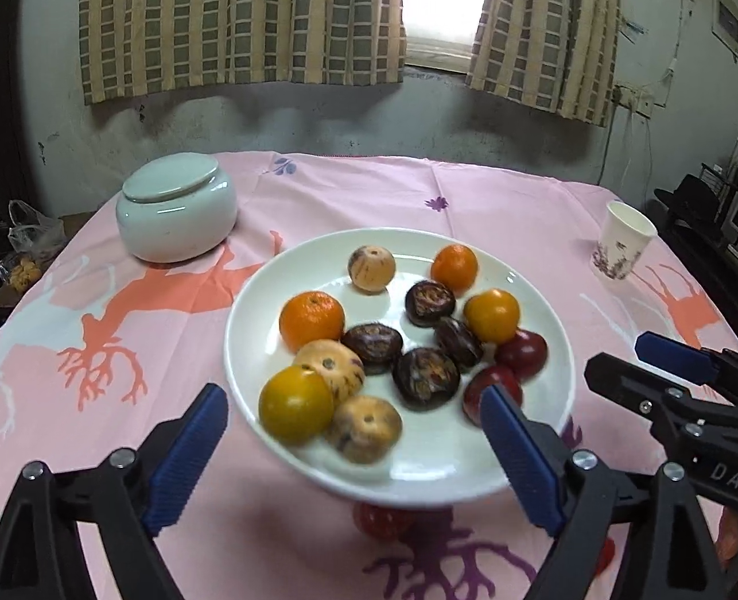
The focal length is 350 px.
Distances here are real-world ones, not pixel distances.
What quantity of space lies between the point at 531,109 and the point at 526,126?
0.055m

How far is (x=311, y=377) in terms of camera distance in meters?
0.173

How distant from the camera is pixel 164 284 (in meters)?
0.297

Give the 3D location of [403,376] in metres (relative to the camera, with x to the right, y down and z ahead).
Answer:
(0.022, 0.048, 0.216)

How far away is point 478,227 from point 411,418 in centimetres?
26.5

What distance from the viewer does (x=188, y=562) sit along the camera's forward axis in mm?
135

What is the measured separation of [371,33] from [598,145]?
812mm

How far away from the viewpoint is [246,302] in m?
0.251

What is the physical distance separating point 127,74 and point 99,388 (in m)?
0.873

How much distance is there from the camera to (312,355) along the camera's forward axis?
21.0cm

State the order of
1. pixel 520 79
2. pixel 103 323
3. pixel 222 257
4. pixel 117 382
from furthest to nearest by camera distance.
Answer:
pixel 520 79, pixel 222 257, pixel 103 323, pixel 117 382

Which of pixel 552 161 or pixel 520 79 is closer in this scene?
pixel 520 79

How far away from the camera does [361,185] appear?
1.498ft

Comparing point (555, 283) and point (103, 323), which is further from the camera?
point (555, 283)

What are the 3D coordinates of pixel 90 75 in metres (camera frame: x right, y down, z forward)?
(-0.770, -0.623, 0.593)

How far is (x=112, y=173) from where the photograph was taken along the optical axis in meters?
0.867

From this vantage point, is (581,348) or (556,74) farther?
(556,74)

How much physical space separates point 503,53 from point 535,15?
145mm

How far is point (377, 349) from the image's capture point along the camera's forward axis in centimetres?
23.0

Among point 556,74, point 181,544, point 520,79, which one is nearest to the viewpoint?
point 181,544

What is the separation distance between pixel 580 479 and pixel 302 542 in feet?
0.512

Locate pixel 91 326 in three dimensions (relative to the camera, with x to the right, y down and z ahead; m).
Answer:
(-0.246, 0.026, 0.242)

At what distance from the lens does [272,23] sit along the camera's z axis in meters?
0.622
